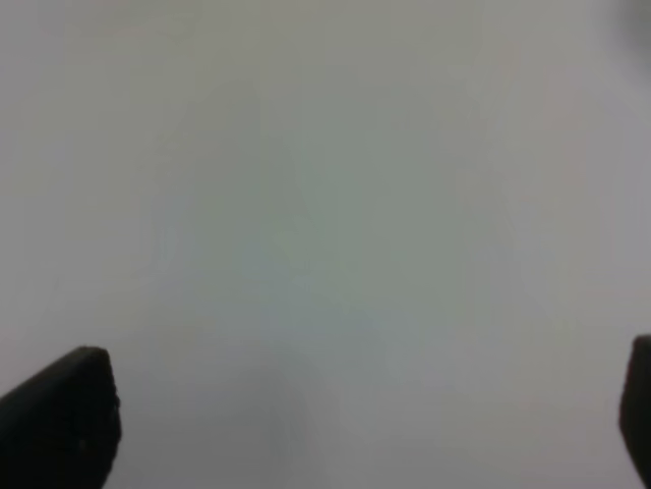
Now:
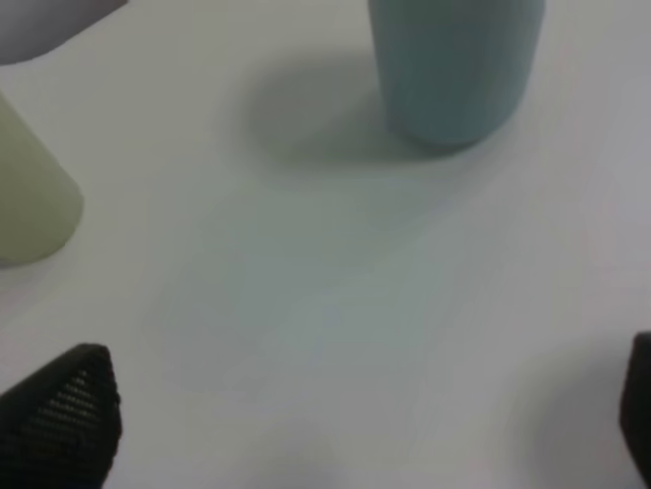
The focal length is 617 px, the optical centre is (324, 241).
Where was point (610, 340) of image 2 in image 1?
out of view
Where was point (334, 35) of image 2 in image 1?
out of view
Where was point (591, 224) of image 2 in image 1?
out of view
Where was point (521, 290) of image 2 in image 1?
out of view
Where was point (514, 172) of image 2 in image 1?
out of view
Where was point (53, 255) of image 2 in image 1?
out of view
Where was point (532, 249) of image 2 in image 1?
out of view
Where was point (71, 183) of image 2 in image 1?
out of view
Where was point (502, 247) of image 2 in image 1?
out of view
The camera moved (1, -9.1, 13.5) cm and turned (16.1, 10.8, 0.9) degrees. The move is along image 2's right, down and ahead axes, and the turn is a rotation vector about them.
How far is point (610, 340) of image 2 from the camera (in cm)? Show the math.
Same point in image 1: out of view, so can't triangulate
Estimated depth ≈ 17.8 cm
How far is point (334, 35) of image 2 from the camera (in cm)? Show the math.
Same point in image 1: out of view, so can't triangulate
Estimated depth ≈ 25.4 cm
